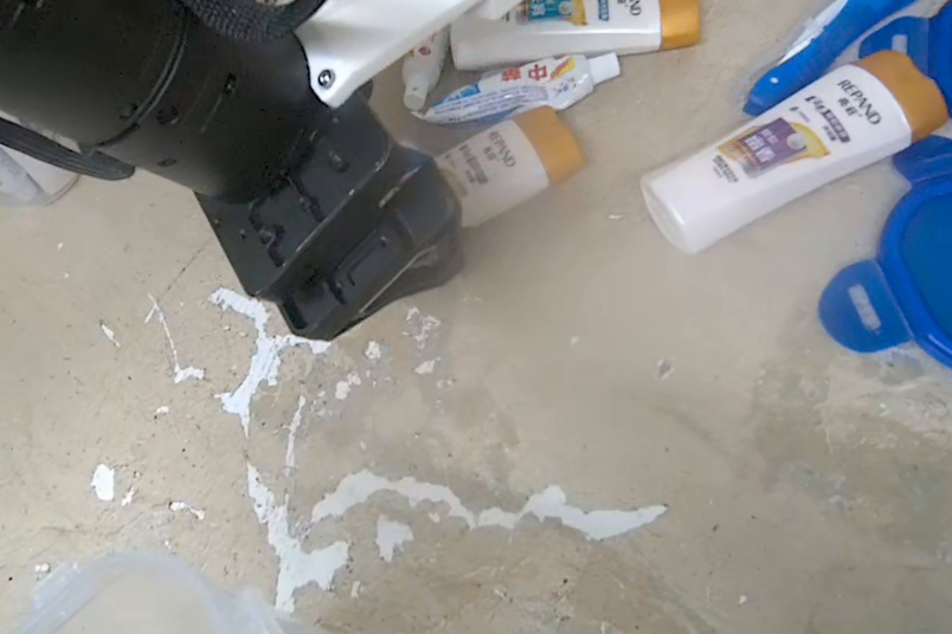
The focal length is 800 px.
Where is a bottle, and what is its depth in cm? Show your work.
Location: (866, 109)
Endpoints: (653, 217), (928, 79)
Size in pixels = √((928 - 653)² + (217 - 79)²) = 308 px
Physical size ≈ 12.3 cm
Distance from the camera = focal length · physical size / size in pixels = 800 · 12.3 / 308 = 31.9 cm
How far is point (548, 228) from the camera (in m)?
0.368
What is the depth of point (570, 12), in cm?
38.7
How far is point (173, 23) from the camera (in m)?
0.202
